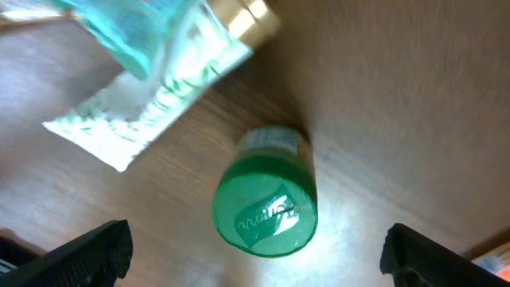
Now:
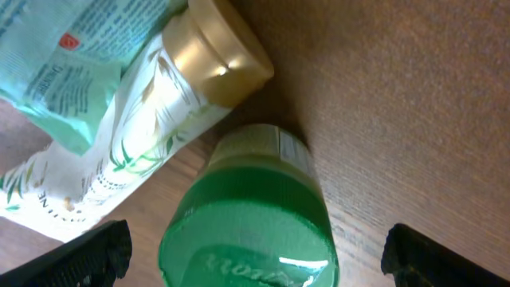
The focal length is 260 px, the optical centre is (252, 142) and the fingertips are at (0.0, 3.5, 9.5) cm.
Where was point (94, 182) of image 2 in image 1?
[148, 104]
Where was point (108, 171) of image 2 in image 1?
[160, 94]
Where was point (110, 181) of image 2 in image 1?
[160, 102]
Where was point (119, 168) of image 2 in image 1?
[168, 91]
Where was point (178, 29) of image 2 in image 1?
out of view
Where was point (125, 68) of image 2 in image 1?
[174, 20]
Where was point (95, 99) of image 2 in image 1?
[153, 40]
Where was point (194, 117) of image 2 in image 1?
[224, 51]
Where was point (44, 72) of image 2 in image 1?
[123, 14]
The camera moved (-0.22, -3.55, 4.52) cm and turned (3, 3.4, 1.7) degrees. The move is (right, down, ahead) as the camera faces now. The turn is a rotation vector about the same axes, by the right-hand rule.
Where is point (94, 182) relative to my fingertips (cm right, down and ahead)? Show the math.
In image 1: (148, 104)
Lens distortion: small
With the camera's turn undone = (148, 104) rotated by (-3, -3.4, -1.7) degrees = (129, 120)
Parallax in y = 120 − 182 = -62 px
Pixels from centre = 120 − 142 = -22 px
Depth = (focal length × move down − pixels from centre × move ahead) / parallax = (260 × (-3.55) − (-22) × 4.52) / (-62) = (-923 − (-99.44)) / (-62) = -823.56 / (-62) = 13.3 cm
Right of the camera = (x − centre x) × depth / focal length = (94 − 252) × 13.3 / 260 = -8.1 cm
Down from the camera = (y − centre y) × depth / focal length = (182 − 142) × 13.3 / 260 = 2.0 cm
Offset = (right, down, depth) − fingertips = (-8.1, 2.0, 13.3) − (0.0, 3.5, 9.5) = (-8.1, -1.5, 3.8) cm
Would the fingertips close on that exact spot? no
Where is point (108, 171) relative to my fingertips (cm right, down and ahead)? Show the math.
In image 1: (160, 94)
Lens distortion: small
With the camera's turn undone = (160, 94) rotated by (-3, -3.4, -1.7) degrees = (142, 110)
Parallax in y = 110 − 171 = -61 px
Pixels from centre = 110 − 142 = -32 px
Depth = (focal length × move down − pixels from centre × move ahead) / parallax = (260 × (-3.55) − (-32) × 4.52) / (-61) = (-923 − (-144.64)) / (-61) = -778.36 / (-61) = 12.8 cm
Right of the camera = (x − centre x) × depth / focal length = (108 − 252) × 12.8 / 260 = -7.1 cm
Down from the camera = (y − centre y) × depth / focal length = (171 − 142) × 12.8 / 260 = 1.4 cm
Offset = (right, down, depth) − fingertips = (-7.1, 1.4, 12.8) − (0.0, 3.5, 9.5) = (-7.1, -2.1, 3.3) cm
Would the fingertips close on that exact spot? no
